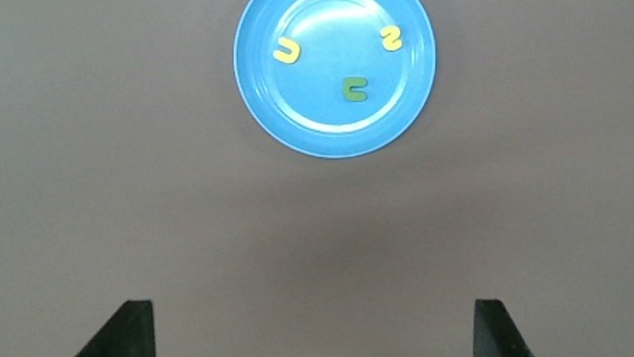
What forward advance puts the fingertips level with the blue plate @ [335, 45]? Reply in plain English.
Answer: The approach depth from the fingertips to the blue plate @ [335, 45] is about 39.2 cm.
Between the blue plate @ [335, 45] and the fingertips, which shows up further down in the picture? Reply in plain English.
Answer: In the picture, the fingertips appear further down.
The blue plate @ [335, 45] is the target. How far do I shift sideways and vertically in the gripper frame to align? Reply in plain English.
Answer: Aligning the claw with the blue plate @ [335, 45] in the end effector's frame takes 0.5 cm to the left and 9.0 cm up.
